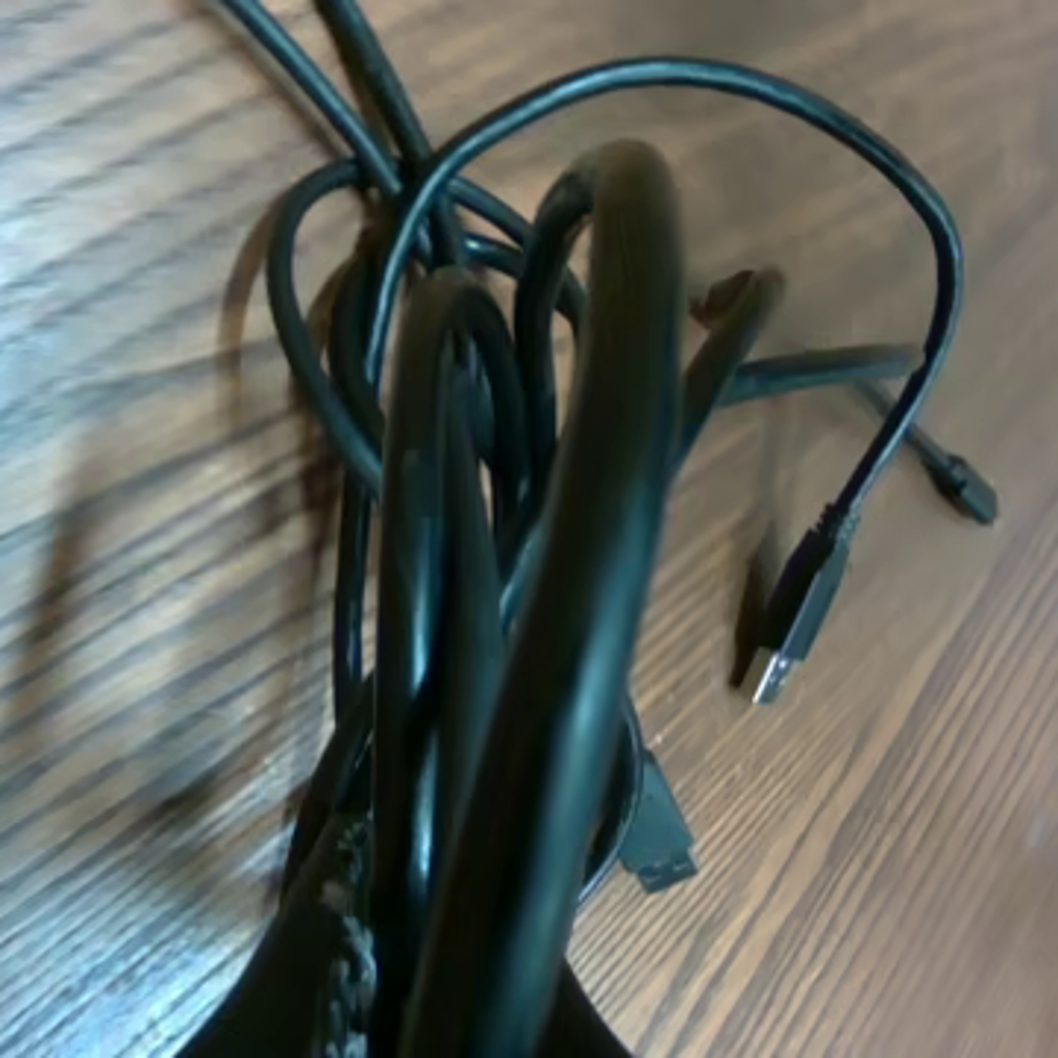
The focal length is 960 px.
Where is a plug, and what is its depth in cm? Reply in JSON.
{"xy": [818, 562], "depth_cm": 21.9}
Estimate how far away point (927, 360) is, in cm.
23.9
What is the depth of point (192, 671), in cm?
14.3
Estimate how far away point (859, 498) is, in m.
0.229
